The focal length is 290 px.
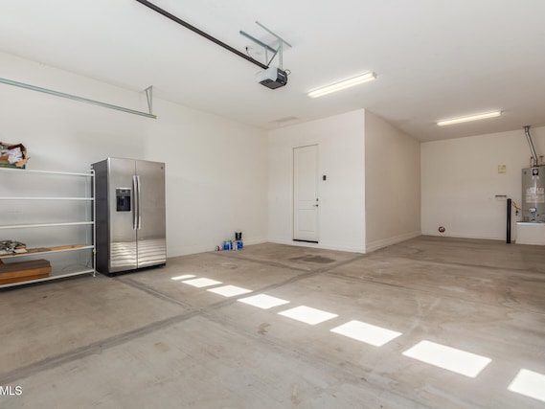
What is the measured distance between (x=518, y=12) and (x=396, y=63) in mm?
1340

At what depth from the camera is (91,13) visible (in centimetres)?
298

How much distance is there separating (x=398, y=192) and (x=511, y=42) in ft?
14.8

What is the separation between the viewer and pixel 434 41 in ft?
11.9

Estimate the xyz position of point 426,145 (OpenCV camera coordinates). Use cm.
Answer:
(499, -193, 955)

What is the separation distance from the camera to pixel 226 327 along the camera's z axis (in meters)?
2.50

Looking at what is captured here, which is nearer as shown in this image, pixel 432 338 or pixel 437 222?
pixel 432 338

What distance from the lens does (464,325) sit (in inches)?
103

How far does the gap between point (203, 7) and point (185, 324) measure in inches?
123

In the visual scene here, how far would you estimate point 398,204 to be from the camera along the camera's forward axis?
7.85 metres

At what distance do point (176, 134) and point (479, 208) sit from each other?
8637mm

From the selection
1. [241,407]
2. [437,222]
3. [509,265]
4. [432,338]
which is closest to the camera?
[241,407]

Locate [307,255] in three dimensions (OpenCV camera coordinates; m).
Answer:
(0.72, 1.04, 5.94)

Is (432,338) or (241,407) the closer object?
(241,407)

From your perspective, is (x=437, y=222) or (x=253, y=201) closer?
(x=253, y=201)

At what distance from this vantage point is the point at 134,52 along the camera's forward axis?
3739mm

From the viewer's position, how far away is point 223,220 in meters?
6.65

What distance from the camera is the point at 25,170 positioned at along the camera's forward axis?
137 inches

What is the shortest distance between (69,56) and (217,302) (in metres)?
3.89

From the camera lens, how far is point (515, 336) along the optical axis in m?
2.40

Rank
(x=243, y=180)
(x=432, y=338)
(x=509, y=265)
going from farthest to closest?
(x=243, y=180)
(x=509, y=265)
(x=432, y=338)

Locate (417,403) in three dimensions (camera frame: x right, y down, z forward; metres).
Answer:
(0.78, 1.08, 1.59)

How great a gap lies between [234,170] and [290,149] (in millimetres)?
1608
